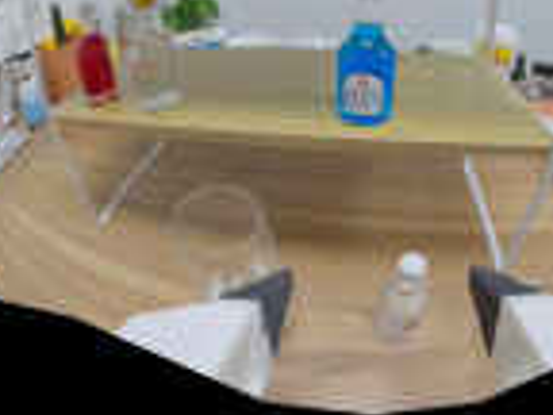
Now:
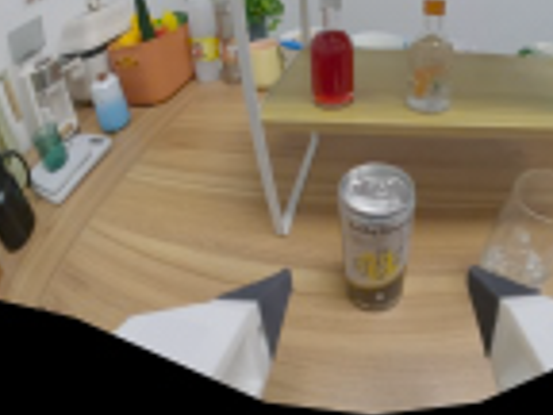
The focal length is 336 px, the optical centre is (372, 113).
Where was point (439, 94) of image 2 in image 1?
[157, 91]
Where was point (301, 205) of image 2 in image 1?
[124, 201]
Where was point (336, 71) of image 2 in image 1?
[90, 71]
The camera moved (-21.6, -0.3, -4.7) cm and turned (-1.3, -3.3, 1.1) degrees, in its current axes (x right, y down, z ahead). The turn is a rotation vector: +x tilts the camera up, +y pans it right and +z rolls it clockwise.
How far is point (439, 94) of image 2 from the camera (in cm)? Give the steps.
In image 1: (157, 91)
Lens distortion: too large to triangulate
Depth ≈ 28.5 cm
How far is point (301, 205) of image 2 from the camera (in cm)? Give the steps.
In image 1: (124, 201)
Lens distortion: too large to triangulate
Depth ≈ 41.2 cm
